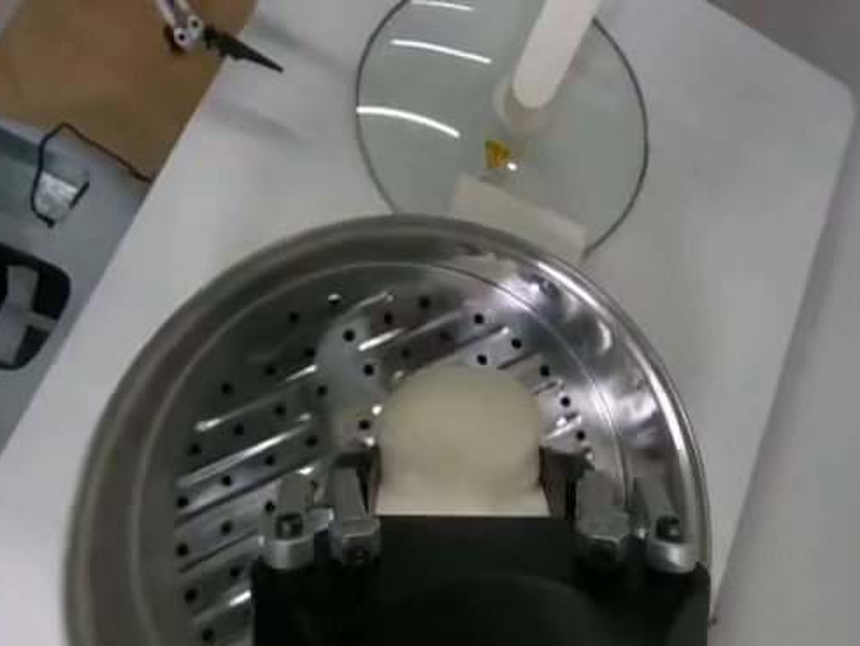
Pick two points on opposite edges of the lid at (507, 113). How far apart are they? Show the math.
Real span ≈ 28.7 cm
Edges: (358, 84), (645, 140)
Span in pixels = √((645 - 358)² + (140 - 84)²) = 292 px
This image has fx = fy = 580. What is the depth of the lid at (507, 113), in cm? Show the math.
Depth = focal length · real span / span in pixels = 580 · 28.7 / 292 = 57.0 cm
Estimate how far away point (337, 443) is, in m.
0.33
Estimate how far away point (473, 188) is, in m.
0.32
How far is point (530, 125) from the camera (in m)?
0.51
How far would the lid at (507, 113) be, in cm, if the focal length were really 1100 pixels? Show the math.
Depth = focal length · real span / span in pixels = 1100 · 28.7 / 292 = 108.1 cm
